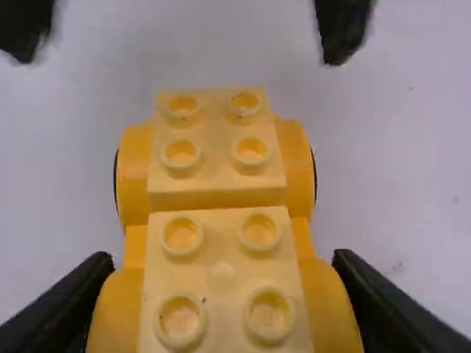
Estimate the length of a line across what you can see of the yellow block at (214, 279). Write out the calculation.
Physical span ≈ 3.0 cm
Opposite edges: (145, 279), (299, 279)
Span in pixels = 299 − 145 = 154 px
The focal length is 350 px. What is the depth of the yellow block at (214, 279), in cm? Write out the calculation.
Distance = focal length × physical span ÷ span in pixels = 350 × 3.0 ÷ 154 = 6.8 cm
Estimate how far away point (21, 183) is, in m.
0.131
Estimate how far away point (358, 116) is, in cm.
15.3
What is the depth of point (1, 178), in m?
0.132
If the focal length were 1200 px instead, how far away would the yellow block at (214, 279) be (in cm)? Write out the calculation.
Distance = focal length × physical span ÷ span in pixels = 1200 × 3.0 ÷ 154 = 23.4 cm
